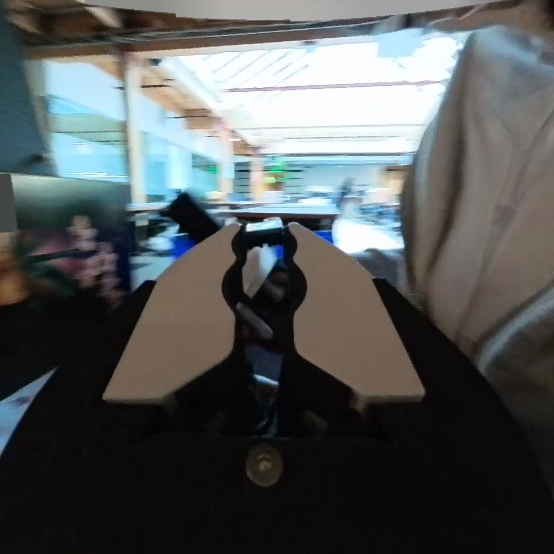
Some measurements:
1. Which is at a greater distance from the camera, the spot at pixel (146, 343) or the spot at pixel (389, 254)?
The spot at pixel (389, 254).
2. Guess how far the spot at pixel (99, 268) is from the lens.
Roughly 35.8 cm.
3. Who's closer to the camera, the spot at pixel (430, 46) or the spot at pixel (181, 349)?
The spot at pixel (181, 349).
